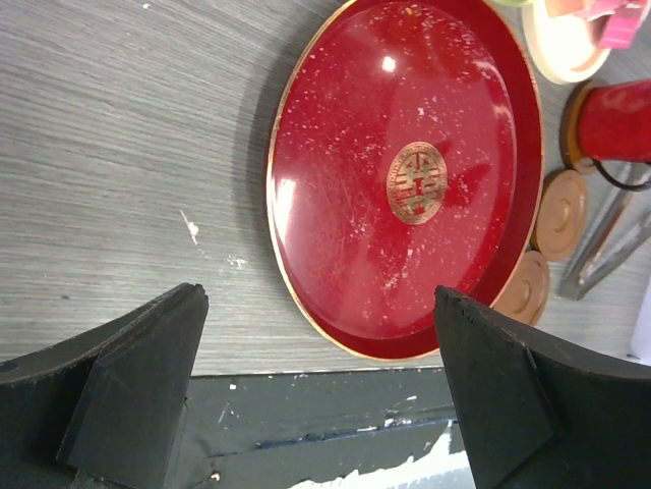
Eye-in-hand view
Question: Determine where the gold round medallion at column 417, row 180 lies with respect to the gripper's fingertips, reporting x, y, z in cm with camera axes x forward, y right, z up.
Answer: (19.3, 8.1, 7.5)

